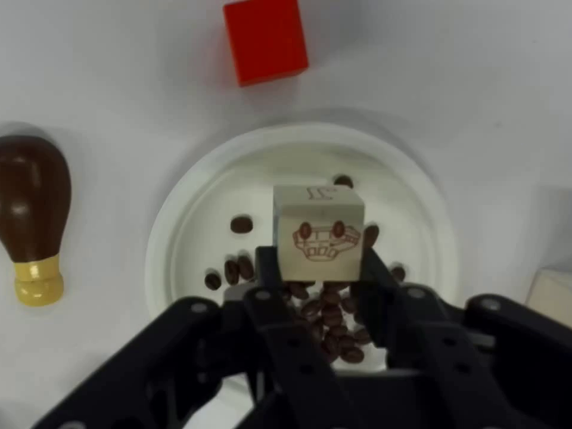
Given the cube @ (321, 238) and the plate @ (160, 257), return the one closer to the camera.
the cube
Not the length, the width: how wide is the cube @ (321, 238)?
Probably around 3.2 cm.
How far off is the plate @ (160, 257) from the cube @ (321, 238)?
About 9.1 cm apart.
